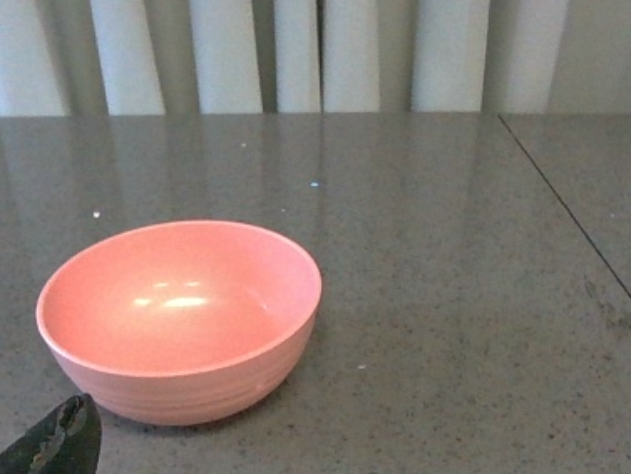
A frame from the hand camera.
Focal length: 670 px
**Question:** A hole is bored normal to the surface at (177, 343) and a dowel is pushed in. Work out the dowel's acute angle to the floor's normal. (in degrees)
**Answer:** 7

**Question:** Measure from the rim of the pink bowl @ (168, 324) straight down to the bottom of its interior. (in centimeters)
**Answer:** 5.6

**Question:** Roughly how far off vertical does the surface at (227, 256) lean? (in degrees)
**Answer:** 8

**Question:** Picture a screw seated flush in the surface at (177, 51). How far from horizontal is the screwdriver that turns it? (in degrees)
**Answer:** 2

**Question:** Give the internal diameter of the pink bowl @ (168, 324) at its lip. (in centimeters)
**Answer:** 13.1

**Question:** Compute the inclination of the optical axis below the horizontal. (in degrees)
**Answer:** 29

